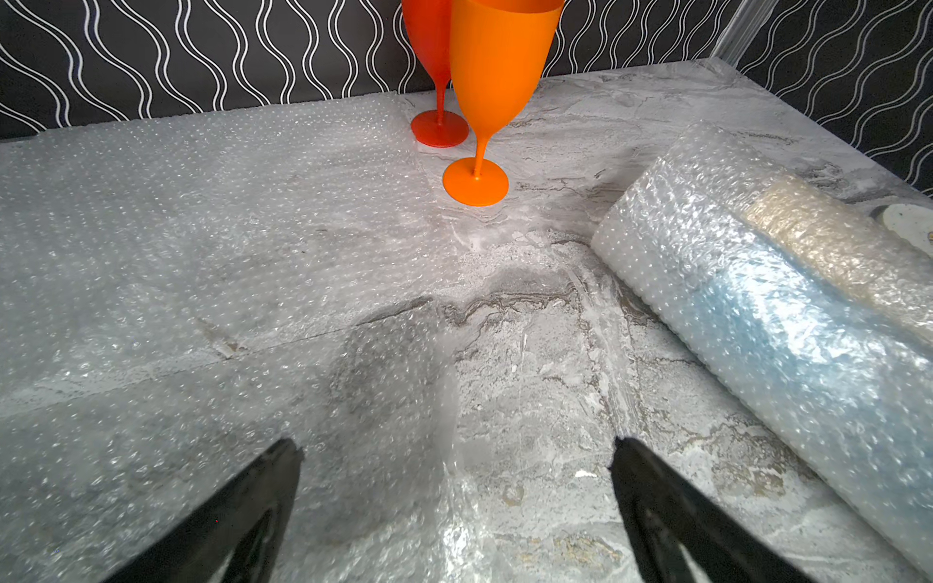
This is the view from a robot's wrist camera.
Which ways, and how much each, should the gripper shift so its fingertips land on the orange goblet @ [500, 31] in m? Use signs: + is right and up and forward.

[0.028, 0.130, 0.213]

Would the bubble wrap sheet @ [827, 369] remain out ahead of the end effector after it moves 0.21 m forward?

no

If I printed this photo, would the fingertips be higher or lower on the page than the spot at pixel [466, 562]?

higher

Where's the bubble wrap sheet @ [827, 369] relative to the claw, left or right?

right

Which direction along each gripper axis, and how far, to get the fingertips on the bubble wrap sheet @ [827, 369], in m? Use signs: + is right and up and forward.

[0.230, -0.051, 0.095]

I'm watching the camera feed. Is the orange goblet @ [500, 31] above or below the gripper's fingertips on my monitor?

above

